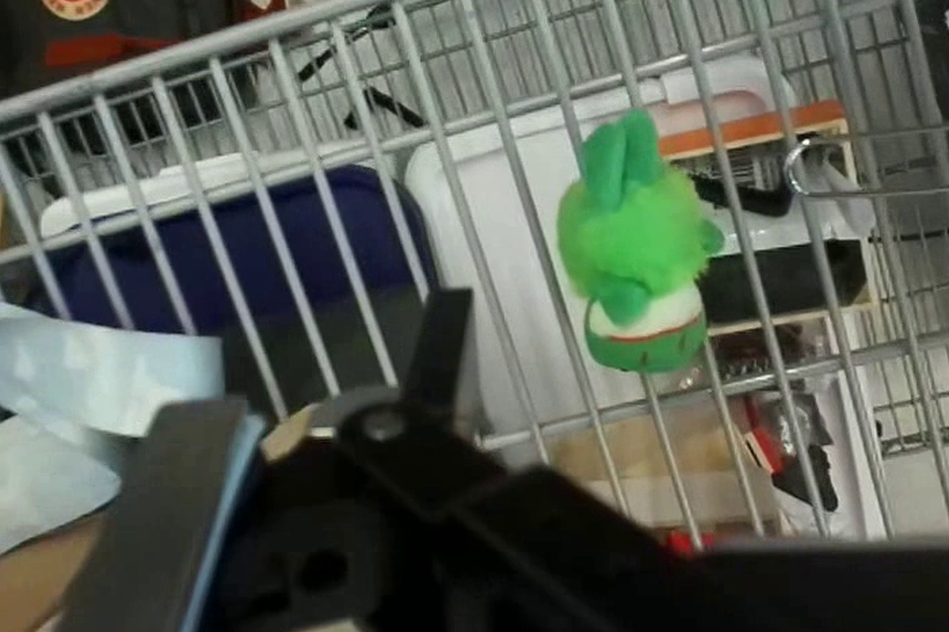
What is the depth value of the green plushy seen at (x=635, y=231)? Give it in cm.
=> 29.5
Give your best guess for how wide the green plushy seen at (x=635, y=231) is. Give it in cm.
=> 4.9
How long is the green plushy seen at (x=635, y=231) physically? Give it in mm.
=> 81
